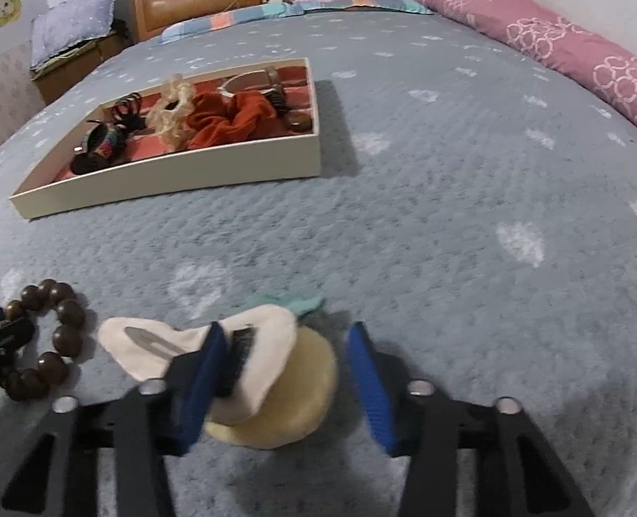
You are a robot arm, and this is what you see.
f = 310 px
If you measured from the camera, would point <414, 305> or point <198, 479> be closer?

Point <198, 479>

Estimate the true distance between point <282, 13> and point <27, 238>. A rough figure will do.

About 136 cm

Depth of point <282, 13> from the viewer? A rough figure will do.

About 104 cm

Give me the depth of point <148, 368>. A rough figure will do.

About 11 cm

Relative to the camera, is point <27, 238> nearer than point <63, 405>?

No

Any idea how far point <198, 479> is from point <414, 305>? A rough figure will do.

About 13 cm

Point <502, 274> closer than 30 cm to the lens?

Yes

